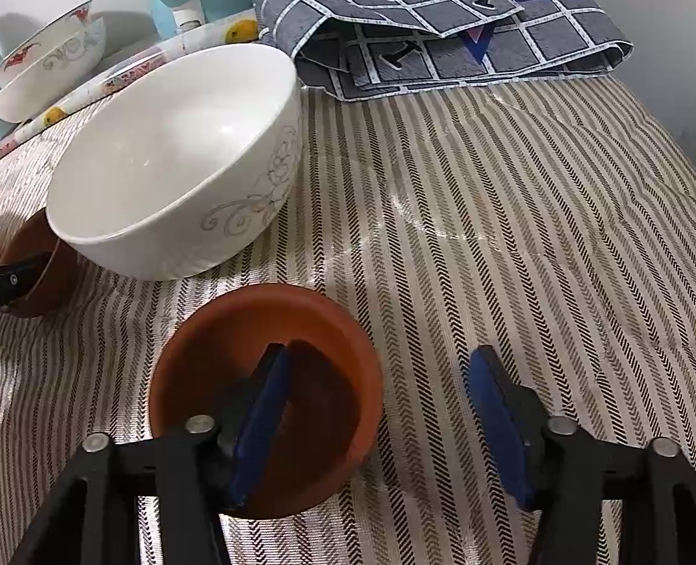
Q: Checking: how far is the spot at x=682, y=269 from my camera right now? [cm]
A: 11.9
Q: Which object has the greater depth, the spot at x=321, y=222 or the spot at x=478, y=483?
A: spot at x=321, y=222
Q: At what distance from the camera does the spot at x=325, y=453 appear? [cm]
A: 10.5
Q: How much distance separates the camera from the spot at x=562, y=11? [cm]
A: 18.1
